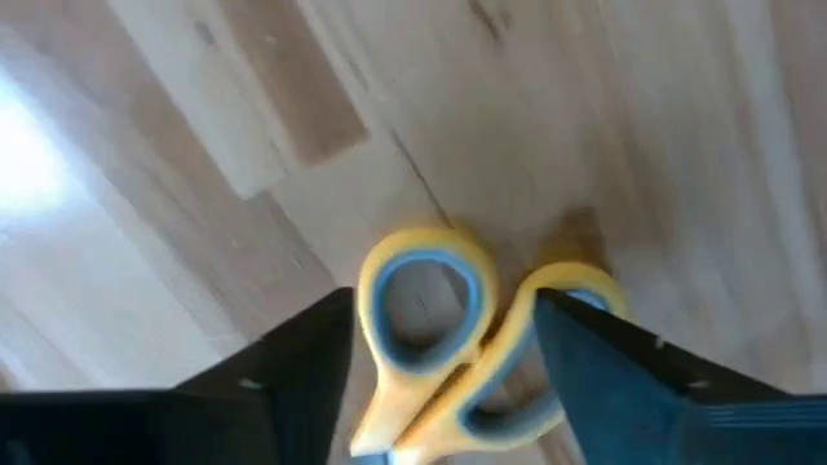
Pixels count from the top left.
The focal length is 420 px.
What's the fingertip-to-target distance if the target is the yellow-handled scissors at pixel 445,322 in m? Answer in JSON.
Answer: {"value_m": 0.017}
